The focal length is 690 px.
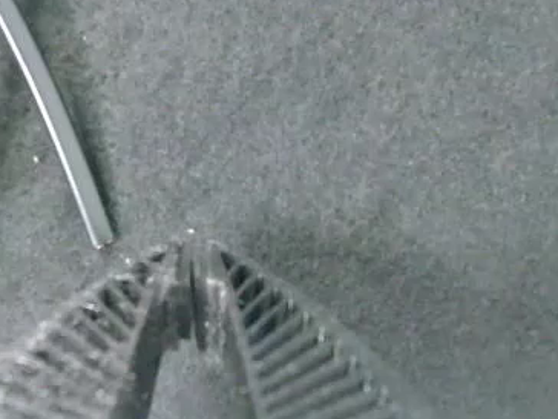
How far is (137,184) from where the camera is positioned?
145 millimetres

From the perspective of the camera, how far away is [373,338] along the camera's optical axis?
0.481 feet

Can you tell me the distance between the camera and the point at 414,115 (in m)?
0.145

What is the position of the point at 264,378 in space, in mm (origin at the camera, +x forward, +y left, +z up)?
(96, 2, -23)

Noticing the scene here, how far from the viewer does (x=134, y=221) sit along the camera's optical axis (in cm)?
14.5

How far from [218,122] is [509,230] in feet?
0.209

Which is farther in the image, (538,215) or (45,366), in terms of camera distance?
(538,215)

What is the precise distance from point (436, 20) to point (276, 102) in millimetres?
37

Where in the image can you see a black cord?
(39, 88)

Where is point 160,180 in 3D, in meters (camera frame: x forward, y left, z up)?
(0.145, 0.025, 0.006)

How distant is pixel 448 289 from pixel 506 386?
0.073ft

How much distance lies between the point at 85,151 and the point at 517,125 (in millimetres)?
90

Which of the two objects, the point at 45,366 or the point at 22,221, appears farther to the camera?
the point at 22,221

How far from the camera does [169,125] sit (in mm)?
144

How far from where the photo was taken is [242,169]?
145mm

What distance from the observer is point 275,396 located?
0.306ft

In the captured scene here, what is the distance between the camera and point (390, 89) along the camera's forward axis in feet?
0.476

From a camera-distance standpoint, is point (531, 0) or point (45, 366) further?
point (531, 0)
